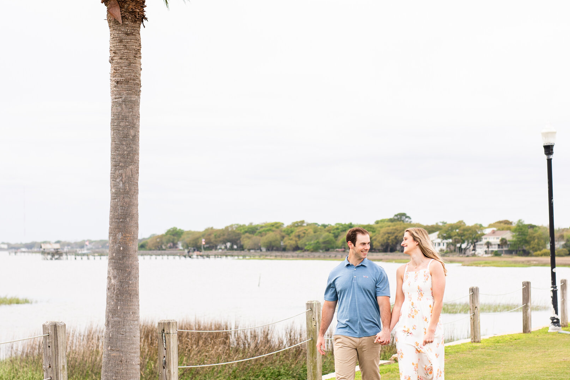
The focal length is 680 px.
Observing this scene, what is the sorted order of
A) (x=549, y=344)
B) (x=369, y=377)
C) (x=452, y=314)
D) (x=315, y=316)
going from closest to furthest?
(x=369, y=377), (x=315, y=316), (x=549, y=344), (x=452, y=314)

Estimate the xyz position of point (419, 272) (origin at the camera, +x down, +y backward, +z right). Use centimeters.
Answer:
(75, -628, 123)

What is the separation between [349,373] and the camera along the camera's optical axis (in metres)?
6.44

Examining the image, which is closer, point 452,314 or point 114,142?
point 114,142

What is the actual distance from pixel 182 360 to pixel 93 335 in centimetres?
499

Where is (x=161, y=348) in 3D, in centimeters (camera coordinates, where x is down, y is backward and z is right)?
(177, -766, -138)

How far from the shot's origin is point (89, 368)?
14847 mm

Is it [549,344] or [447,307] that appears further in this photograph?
[447,307]

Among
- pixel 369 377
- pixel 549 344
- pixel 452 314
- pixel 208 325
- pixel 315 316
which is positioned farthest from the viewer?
pixel 452 314

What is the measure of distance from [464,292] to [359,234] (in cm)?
4047

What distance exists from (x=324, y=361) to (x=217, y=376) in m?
2.40

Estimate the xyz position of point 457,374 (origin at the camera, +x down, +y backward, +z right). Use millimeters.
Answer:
(2796, -10484, 2624)

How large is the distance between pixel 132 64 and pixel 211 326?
1333 cm

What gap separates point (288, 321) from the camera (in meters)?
26.3

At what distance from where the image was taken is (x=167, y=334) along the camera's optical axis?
7.61 m

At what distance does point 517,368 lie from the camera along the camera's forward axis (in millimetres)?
10690

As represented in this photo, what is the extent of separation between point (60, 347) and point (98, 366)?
9.07 meters

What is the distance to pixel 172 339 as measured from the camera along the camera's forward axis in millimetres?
7663

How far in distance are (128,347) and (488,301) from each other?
1260 inches

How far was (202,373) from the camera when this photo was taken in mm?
13717

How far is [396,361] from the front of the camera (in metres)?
12.8

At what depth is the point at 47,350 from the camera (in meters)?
6.43

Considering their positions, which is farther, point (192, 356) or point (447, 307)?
point (447, 307)
